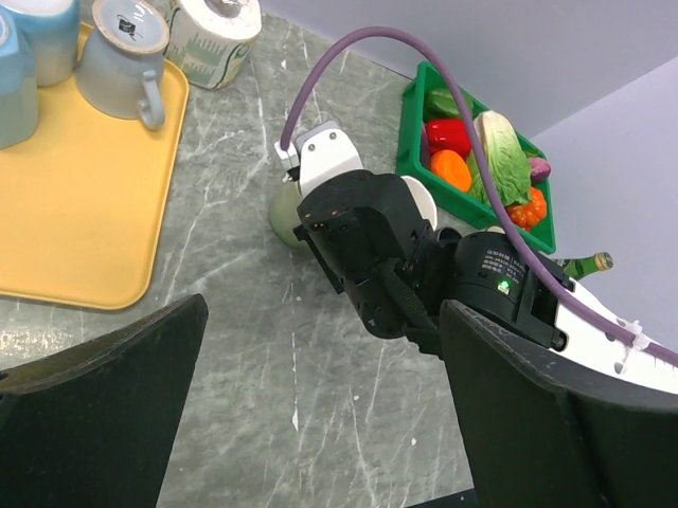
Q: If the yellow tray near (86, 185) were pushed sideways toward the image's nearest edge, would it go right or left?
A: Left
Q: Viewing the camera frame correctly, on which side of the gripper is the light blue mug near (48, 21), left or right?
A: Left
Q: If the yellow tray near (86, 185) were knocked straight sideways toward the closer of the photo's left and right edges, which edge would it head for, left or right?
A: Left
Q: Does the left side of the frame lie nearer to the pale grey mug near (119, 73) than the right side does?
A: Yes
